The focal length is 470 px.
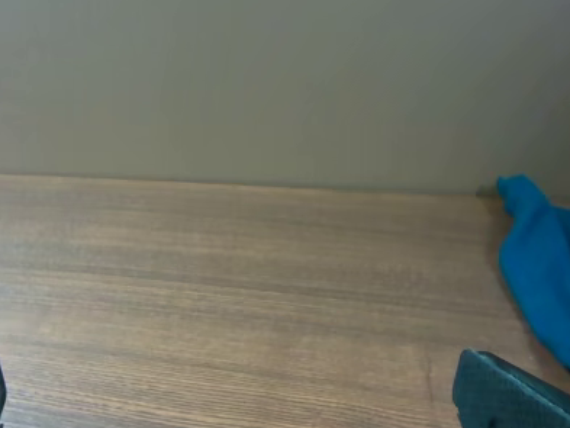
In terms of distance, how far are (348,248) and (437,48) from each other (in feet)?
0.813

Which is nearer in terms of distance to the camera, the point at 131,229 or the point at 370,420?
the point at 370,420

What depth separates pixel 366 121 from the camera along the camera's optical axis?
1.917 feet

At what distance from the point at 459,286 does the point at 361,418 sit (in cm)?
18.4

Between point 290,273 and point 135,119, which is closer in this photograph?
point 290,273

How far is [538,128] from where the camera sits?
1.890 feet

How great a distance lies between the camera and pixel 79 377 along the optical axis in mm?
330

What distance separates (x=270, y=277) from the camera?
0.449 m

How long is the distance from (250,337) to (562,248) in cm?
29.5

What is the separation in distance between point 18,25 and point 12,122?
0.445ft

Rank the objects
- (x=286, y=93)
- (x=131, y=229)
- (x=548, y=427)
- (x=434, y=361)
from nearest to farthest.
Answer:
1. (x=548, y=427)
2. (x=434, y=361)
3. (x=131, y=229)
4. (x=286, y=93)

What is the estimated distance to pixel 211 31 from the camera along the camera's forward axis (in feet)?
1.777

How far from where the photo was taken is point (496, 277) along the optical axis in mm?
461

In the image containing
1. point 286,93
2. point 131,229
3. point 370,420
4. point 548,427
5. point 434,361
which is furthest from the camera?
point 286,93

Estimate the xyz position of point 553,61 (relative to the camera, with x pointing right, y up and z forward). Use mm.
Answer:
(292, 168, 538)

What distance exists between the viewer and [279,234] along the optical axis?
520mm

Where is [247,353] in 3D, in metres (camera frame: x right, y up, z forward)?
(-0.030, -0.106, 0.361)

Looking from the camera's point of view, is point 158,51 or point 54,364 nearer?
point 54,364

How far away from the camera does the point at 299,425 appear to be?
1.004 ft

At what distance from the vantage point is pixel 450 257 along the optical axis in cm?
48.9

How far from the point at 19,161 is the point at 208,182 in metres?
0.280

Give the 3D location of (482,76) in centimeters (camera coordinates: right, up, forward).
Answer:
(22.2, 15.7, 55.0)

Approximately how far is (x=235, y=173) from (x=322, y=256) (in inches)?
8.01
